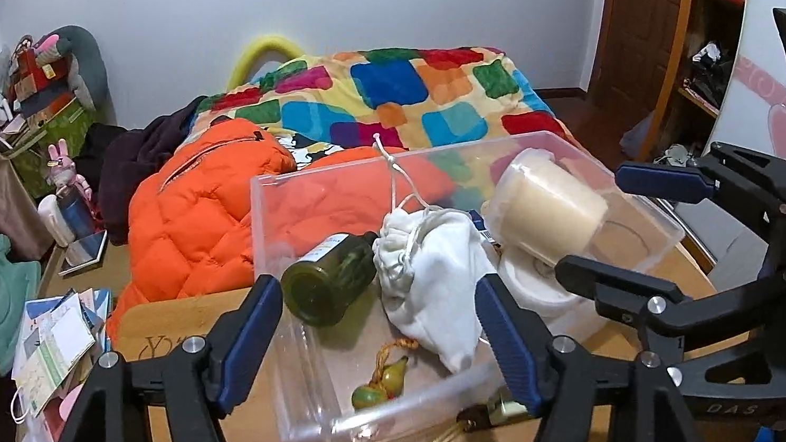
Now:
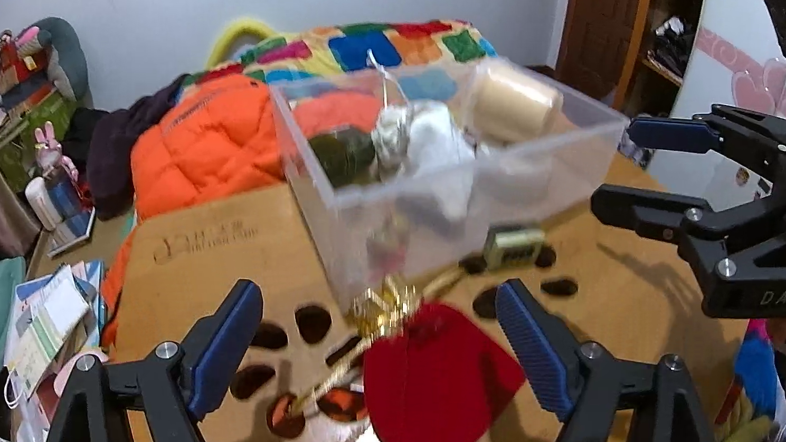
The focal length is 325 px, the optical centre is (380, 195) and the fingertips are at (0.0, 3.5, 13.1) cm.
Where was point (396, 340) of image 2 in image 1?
out of view
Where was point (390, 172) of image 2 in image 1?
[391, 301]
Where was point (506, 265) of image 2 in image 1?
[509, 422]
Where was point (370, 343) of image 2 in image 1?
out of view
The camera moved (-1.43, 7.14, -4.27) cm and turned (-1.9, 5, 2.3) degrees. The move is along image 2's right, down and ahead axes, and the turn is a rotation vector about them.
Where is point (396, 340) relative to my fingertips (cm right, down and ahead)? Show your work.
In image 1: out of view, so can't triangulate
Estimated depth ~ 12.6 cm
Right of the camera ~ 0.7 cm
Down from the camera ~ 6.1 cm
From the fingertips = (right, down, depth) - fingertips = (0.7, 6.1, 12.6) - (0.0, 3.5, 13.1) = (0.7, 2.6, -0.5) cm
Between the fingers? no
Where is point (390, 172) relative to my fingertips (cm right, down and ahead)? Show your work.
In image 1: (391, 301)
Lens distortion: small
With the camera's turn undone = (391, 301) rotated by (1.9, -5, -2.3) degrees = (367, 289)
Disparity in y = 289 - 172 = 117 px
Pixels from centre = 289 - 195 = 94 px
Depth = (focal length * move down - pixels from centre * move ahead) / disparity = (325 * 7.14 - 94 * (-4.27)) / 117 = (2320.5 - (-401.38)) / 117 = 2721.88 / 117 = 23.3 cm
Right of the camera = (x - centre x) * depth / focal length = (390 - 380) * 23.3 / 325 = 0.7 cm
Down from the camera = (y - centre y) * depth / focal length = (172 - 195) * 23.3 / 325 = -1.6 cm
From the fingertips = (right, down, depth) - fingertips = (0.7, -1.6, 23.3) - (0.0, 3.5, 13.1) = (0.7, -5.1, 10.2) cm
Between the fingers? no
